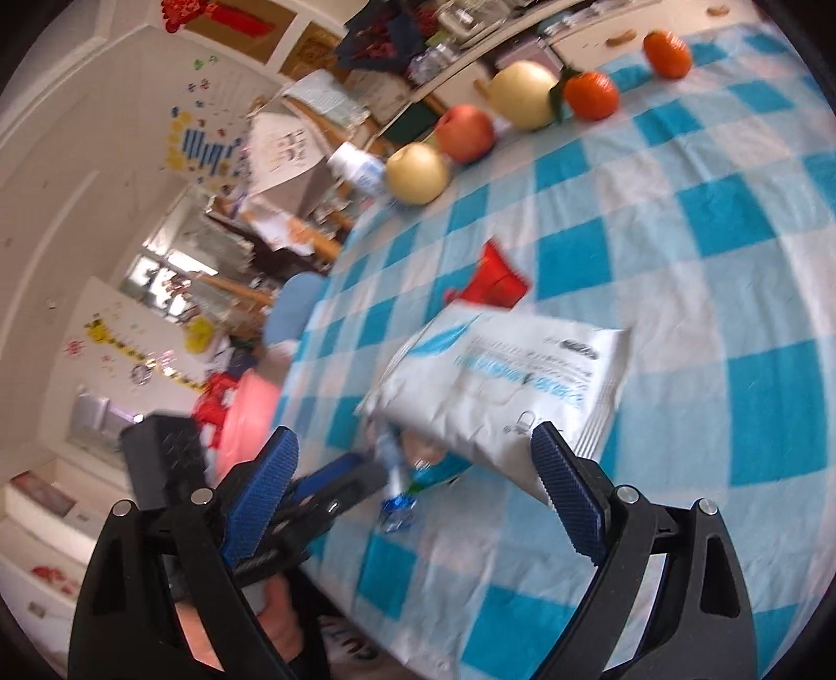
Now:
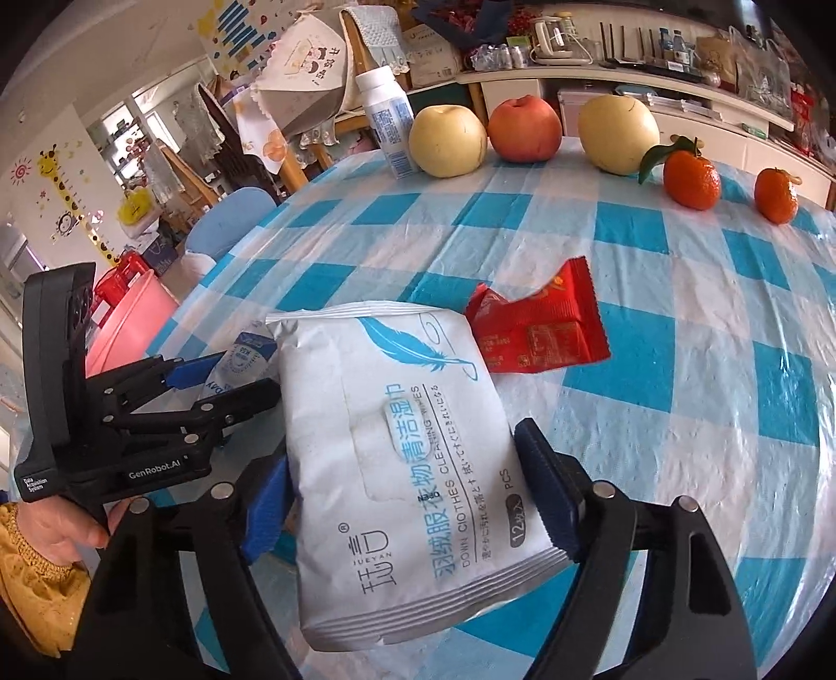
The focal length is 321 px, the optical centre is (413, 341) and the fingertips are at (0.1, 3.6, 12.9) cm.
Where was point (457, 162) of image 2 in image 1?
[430, 187]
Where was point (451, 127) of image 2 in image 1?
[411, 165]
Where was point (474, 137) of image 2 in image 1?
[431, 163]
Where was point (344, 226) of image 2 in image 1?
[379, 272]
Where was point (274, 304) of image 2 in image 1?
[354, 347]
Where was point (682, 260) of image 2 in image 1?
[601, 168]
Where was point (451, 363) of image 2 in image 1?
[471, 323]
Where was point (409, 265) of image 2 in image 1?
[427, 278]
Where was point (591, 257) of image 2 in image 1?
[535, 208]
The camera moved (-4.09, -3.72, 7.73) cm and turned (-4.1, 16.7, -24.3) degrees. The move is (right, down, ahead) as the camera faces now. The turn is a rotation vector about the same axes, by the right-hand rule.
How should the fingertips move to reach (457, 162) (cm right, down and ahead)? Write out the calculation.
In image 1: (430, 187)
Lens distortion: too large to triangulate
Estimated depth: about 27.4 cm
Right of the camera: about 4.3 cm
Down from the camera: about -17.3 cm
Offset = (right, down, depth) - fingertips = (4.3, -17.3, 27.4) - (0.1, 3.6, 12.9) = (4.2, -20.9, 14.5) cm
Between the fingers? no
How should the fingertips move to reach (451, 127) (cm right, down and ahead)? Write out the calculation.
In image 1: (411, 165)
Lens distortion: too large to triangulate
Estimated depth: about 25.1 cm
Right of the camera: about 3.6 cm
Down from the camera: about -20.1 cm
Offset = (right, down, depth) - fingertips = (3.6, -20.1, 25.1) - (0.1, 3.6, 12.9) = (3.5, -23.7, 12.2) cm
Between the fingers? no
